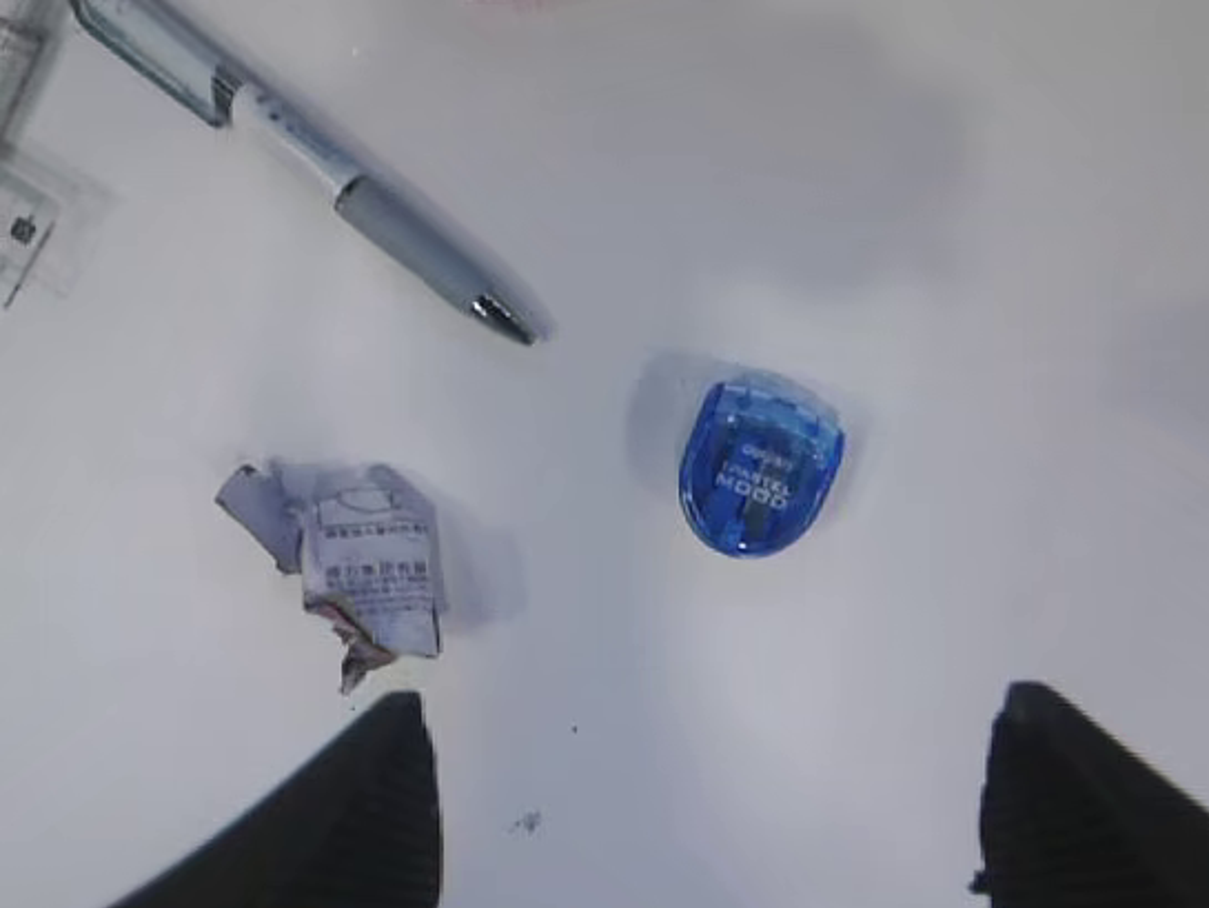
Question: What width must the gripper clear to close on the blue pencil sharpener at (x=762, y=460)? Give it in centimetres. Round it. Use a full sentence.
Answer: The true width of the blue pencil sharpener at (x=762, y=460) is 3 centimeters.

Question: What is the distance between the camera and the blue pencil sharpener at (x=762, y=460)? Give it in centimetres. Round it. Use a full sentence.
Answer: The photo places the blue pencil sharpener at (x=762, y=460) at a depth of 26 centimeters.

